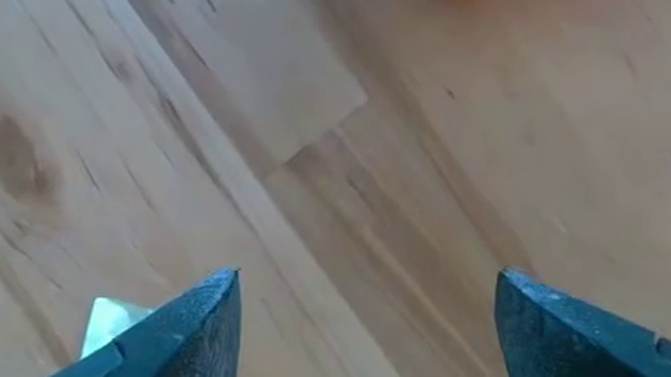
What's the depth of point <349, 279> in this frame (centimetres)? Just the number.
17.1
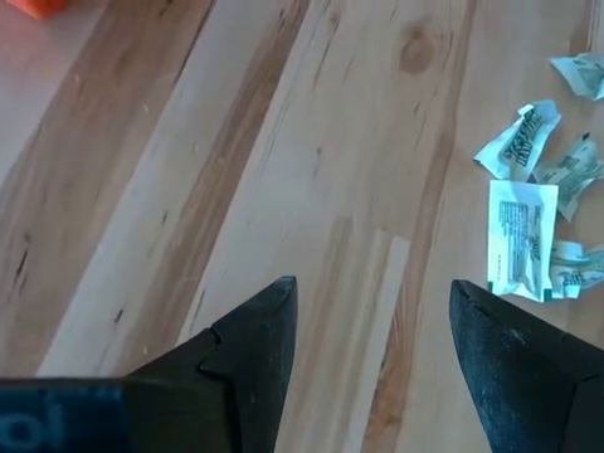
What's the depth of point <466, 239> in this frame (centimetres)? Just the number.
20.3
